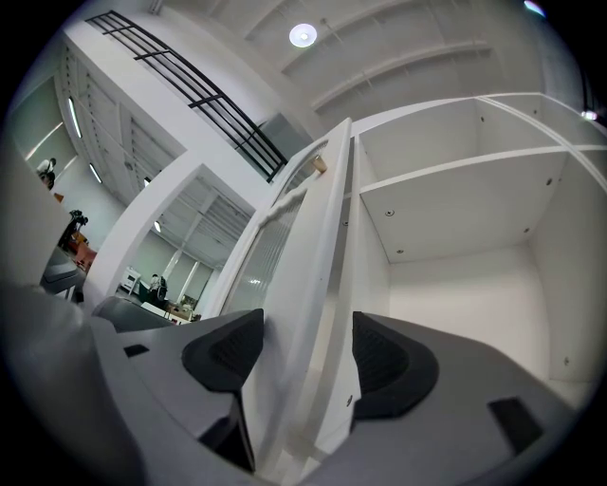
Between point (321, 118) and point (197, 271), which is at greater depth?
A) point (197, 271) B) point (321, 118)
A
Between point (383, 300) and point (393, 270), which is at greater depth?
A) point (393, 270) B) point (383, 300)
A
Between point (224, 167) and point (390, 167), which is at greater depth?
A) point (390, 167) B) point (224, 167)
B
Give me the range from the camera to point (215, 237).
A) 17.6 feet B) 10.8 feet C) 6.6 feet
B
